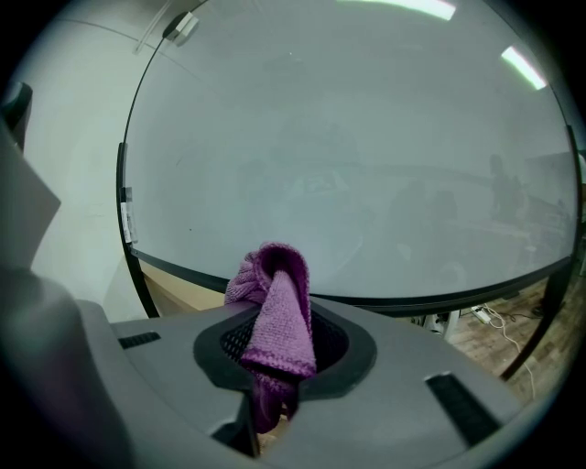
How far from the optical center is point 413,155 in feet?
0.57
